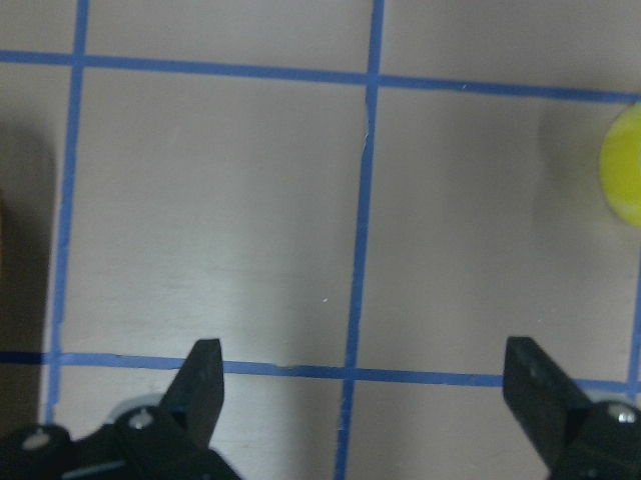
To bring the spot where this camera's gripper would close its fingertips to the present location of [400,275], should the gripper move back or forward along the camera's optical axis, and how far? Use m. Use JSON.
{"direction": "forward", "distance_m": 0.228}

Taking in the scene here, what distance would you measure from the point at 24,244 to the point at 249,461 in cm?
25.6

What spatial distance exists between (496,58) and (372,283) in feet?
0.695

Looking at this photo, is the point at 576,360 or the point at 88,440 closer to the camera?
the point at 88,440

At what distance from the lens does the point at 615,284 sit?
39.1cm

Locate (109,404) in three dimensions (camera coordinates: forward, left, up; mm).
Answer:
(382, 179, -136)

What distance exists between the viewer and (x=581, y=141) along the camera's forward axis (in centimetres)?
38.8

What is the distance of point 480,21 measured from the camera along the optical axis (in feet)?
1.258

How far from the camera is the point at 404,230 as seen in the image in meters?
0.386

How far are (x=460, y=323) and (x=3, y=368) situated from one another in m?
0.376

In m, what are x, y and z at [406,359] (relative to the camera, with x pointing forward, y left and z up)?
(0.388, -0.064, -0.100)

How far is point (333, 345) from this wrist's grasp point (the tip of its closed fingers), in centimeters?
23.3

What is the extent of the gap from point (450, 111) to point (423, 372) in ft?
0.712

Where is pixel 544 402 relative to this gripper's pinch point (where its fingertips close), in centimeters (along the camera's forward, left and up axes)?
(-4.2, -4.2, -0.2)

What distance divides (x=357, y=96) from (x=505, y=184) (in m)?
0.142

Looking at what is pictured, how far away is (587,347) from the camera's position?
1.283ft

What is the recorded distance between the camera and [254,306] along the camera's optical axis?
1.261 ft

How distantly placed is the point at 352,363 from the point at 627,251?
24.9 cm

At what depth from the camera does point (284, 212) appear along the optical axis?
15.11 inches

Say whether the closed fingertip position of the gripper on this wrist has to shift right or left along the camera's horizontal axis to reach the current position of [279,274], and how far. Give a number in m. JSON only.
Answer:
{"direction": "left", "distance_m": 0.051}

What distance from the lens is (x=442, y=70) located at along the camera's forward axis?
384mm

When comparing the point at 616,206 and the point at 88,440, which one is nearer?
the point at 88,440

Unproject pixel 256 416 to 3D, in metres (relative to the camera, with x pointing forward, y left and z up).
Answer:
(0.385, 0.059, -0.147)

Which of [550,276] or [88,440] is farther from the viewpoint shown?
[550,276]

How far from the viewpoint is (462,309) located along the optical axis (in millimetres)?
388
